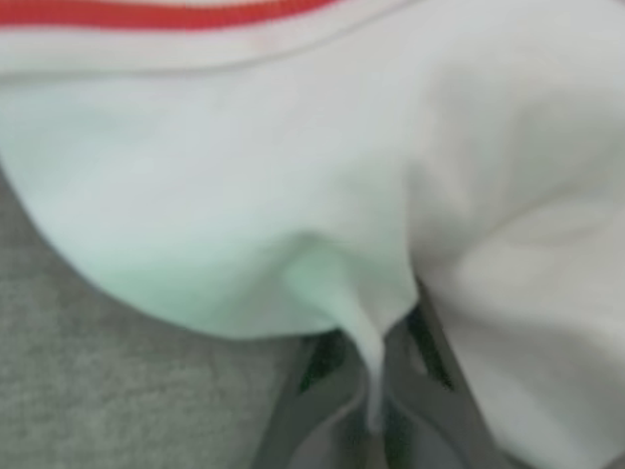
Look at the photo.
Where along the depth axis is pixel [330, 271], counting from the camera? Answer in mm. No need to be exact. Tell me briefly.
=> Its depth is about 77 mm.
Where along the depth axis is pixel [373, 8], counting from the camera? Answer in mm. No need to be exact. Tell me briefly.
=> Its depth is about 82 mm.
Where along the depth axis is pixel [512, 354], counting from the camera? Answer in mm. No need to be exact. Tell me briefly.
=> Its depth is about 89 mm.
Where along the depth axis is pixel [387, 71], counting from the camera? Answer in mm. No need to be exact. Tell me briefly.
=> Its depth is about 79 mm.
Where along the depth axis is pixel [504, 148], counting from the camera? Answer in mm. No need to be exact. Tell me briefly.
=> Its depth is about 83 mm.
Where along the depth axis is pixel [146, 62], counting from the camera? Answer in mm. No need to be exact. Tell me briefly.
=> Its depth is about 74 mm.
